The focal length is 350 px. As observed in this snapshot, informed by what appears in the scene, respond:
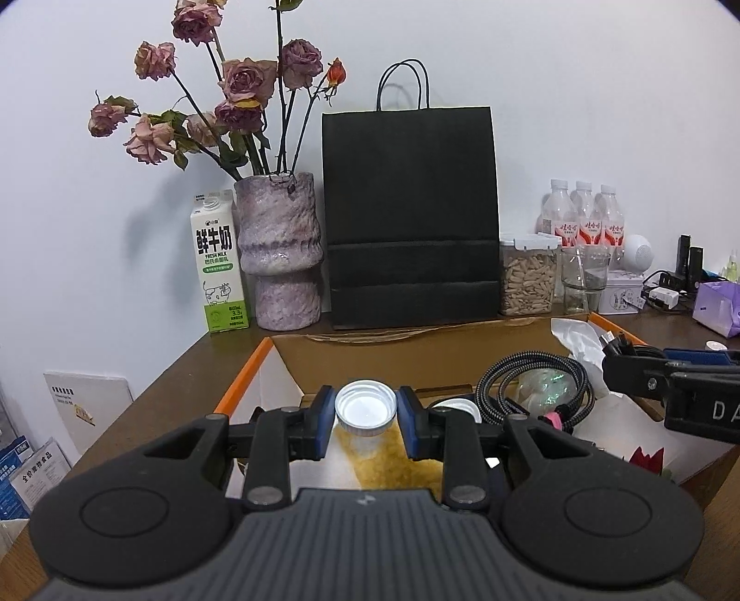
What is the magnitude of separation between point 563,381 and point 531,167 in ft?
1.541

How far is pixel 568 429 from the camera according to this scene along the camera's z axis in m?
0.184

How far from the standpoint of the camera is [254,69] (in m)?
0.328

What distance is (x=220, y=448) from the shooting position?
0.081 m

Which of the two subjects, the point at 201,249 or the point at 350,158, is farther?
the point at 201,249

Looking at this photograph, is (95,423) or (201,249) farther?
(95,423)

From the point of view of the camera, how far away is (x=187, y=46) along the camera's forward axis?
477mm

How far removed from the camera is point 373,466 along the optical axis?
6.84 inches

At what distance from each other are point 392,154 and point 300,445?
1.472 ft

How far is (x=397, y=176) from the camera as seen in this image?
1.522 feet

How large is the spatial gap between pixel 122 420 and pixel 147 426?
42mm

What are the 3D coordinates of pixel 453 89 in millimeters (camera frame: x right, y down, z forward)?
(152, -389, 510)

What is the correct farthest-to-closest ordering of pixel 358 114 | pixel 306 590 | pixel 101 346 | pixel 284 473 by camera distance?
pixel 101 346 > pixel 358 114 > pixel 284 473 > pixel 306 590

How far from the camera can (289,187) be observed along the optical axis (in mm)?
459

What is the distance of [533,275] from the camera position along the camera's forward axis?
0.496 m

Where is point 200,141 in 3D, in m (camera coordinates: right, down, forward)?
(-0.267, -0.268, 0.460)

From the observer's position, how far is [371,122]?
17.58 inches

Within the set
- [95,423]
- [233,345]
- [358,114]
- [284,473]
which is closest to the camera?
[284,473]

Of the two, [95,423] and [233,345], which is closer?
[233,345]

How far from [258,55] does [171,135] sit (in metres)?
0.276

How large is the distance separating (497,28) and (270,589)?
76.1 centimetres

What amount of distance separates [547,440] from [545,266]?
1.585 feet

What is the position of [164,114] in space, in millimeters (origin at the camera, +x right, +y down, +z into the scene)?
(-300, -288, 388)
